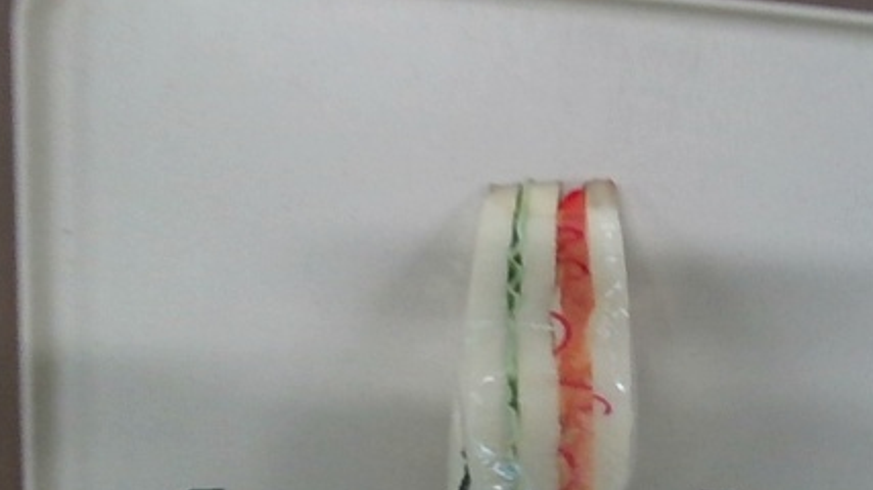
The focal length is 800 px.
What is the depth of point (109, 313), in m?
0.29
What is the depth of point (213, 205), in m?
0.28
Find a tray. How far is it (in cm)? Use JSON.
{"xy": [240, 219], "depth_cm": 28.6}
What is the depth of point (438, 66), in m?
0.28
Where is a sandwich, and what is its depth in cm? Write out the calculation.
Position in the image: (542, 433)
Edges: (451, 427), (635, 436)
Size in the image = √((635 − 451)² + (436 − 427)²) = 184 px
True size ≈ 5.9 cm
Depth = focal length × true size / size in the image = 800 × 5.9 / 184 = 25.7 cm
